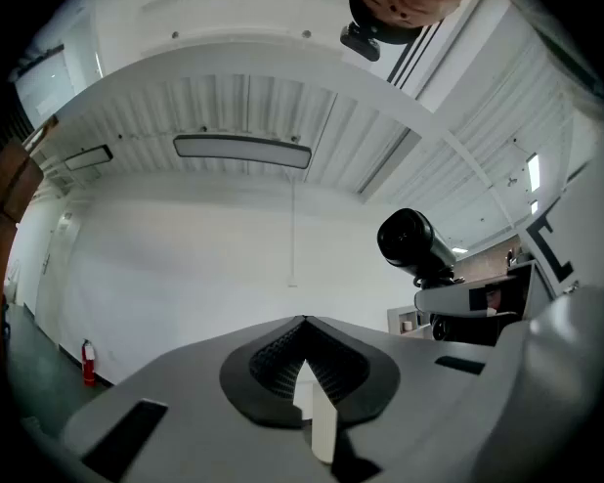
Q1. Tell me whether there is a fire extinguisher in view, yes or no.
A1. Yes, there is.

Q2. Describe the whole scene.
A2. A wide fisheye view looks out over a grey gripper with black ridged fingers into a room with white walls and a corrugated ceiling. Light fixtures hang overhead, a black cylindrical device sits on the right, and part of a person's face or skin shows at the top edge.

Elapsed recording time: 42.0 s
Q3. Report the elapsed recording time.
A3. 42.0 s

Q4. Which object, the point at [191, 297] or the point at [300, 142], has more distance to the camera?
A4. the point at [300, 142]

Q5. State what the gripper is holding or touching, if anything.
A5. A thin, flat, off-white piece is between the gripper's black ridged fingers.

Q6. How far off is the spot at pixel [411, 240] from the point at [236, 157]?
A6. 1394 mm

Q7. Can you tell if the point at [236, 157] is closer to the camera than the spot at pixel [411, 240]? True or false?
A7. false

